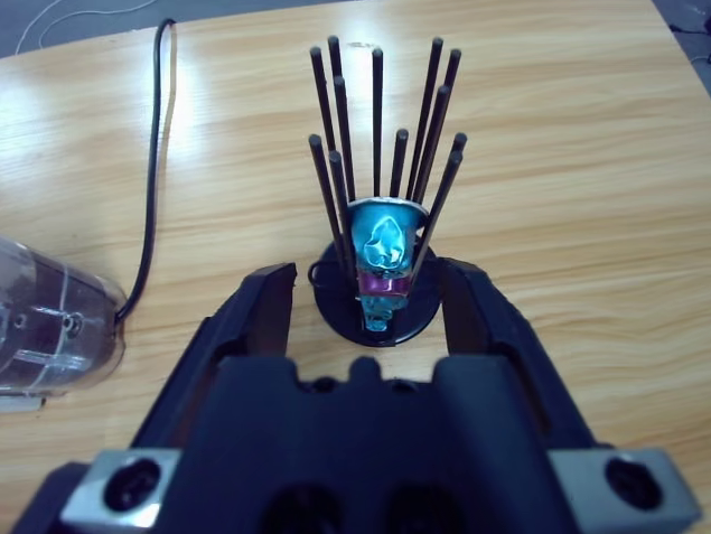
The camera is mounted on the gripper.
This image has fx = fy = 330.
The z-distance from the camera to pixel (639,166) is 0.318 metres.
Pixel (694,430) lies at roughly 0.238 metres from the camera.
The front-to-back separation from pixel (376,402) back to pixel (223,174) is 0.279 metres.
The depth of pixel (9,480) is 0.246 metres.
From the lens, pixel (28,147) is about 0.356 metres away.
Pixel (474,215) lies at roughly 0.308 metres from the camera.
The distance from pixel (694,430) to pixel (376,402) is 0.337 metres.
